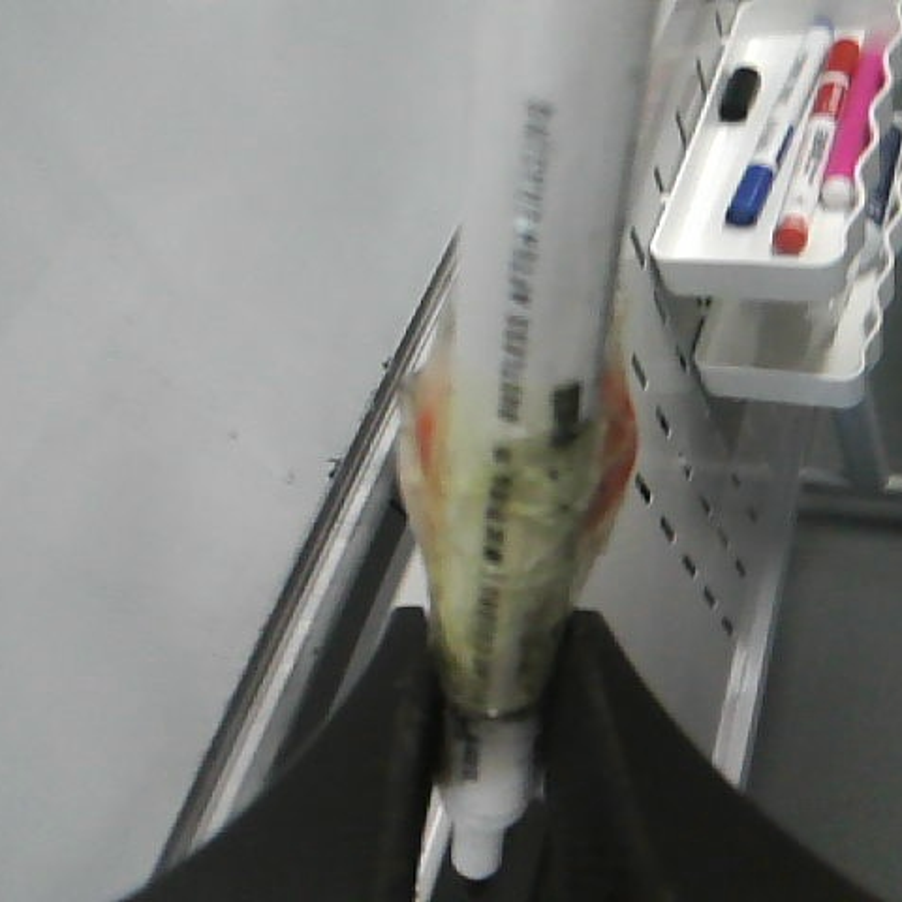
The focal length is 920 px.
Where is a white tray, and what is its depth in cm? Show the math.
Location: (705, 254)
Edges: (697, 126), (877, 167)
Apparent size = sqrt((877 - 697)^2 + (167 - 126)^2) = 185 px
True size ≈ 9.2 cm
Depth = focal length * true size / apparent size = 920 * 9.2 / 185 = 45.8 cm
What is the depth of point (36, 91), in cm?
16.5
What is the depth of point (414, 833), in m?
0.071
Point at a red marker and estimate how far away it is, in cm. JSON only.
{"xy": [801, 202], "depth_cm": 42.4}
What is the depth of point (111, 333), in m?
0.182
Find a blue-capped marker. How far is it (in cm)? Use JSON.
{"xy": [788, 111], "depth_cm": 45.9}
